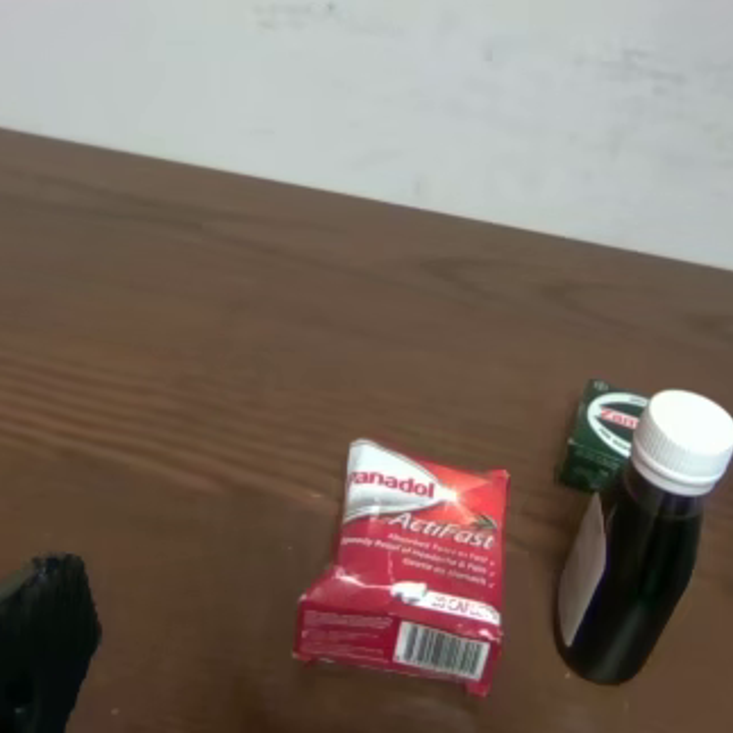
[request] Suppose the green Zam-Buk box at (597, 445) moved straight down the image without any sideways drift. Would it end up in the right half of the frame?
[reply] yes
[request] With the camera's rightward direction counted as positive, is the sideways correction the gripper needs to line up with the dark bottle at (634, 550) negative or positive?
[reply] positive
